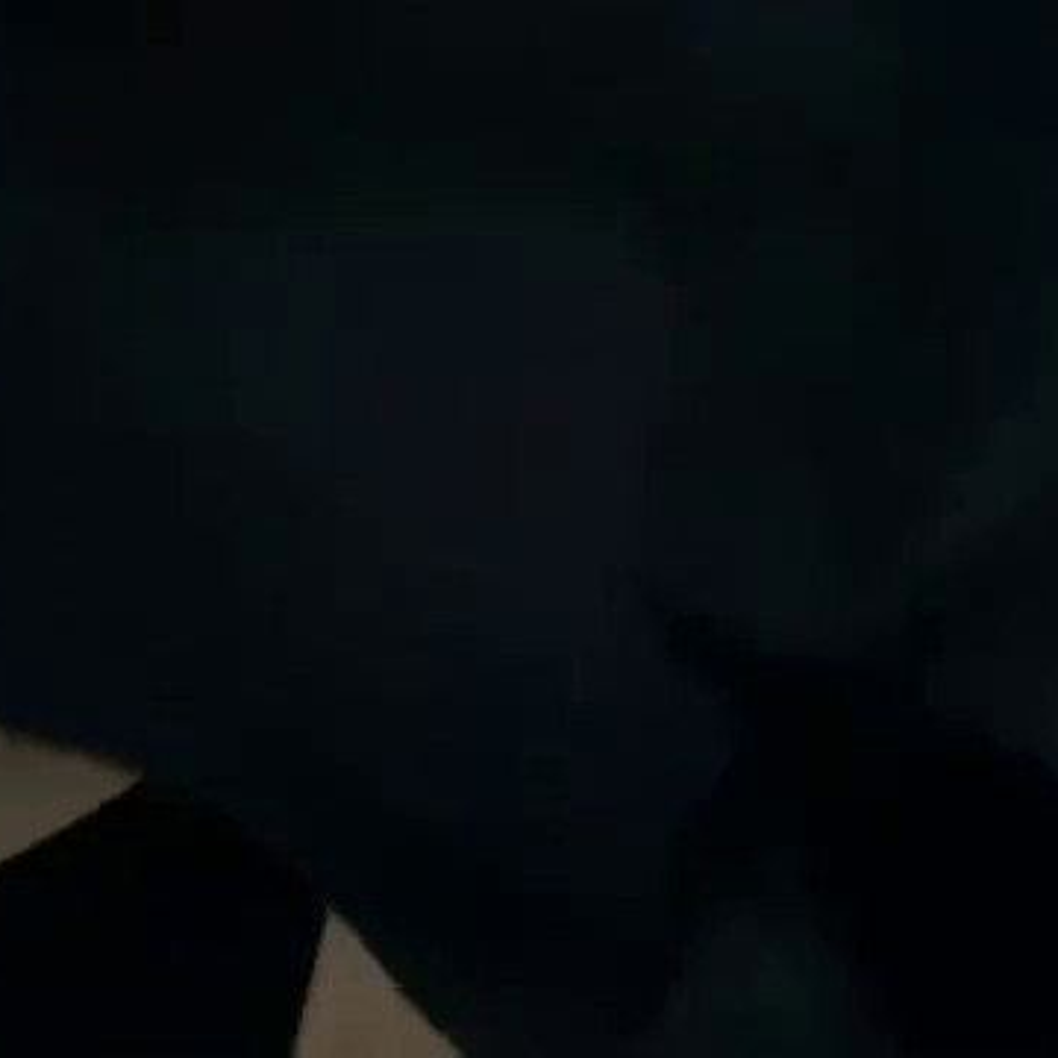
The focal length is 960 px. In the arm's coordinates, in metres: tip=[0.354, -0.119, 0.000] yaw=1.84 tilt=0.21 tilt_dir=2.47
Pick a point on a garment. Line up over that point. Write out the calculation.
Garment: at (192, 380)
Going straight down, the gripper lands at: (563, 690)
Gap right in the picture ≈ -0.041 m
Gap up in the picture ≈ 0.036 m
Picture right, in the arm's axes = (cos(yaw), sin(yaw)) = (cos(1.84), sin(1.84)) = (-0.266, 0.964)
Picture up, in the arm's axes = (-sin(yaw), cos(yaw)) = (-0.964, -0.266)
Move = gap right × picture right + gap up × picture up = -0.041 × (-0.266, 0.964) + 0.036 × (-0.964, -0.266) = (-0.024, -0.049) m
Target = tip + move = (0.354, -0.119) + (-0.024, -0.049) = (0.330, -0.168) m
Distance to move = √((-0.024)² + (-0.049)²) = 0.055 m
Lined up before moving (within 0.02 m)? 0.055 ≥ 0.02, so no
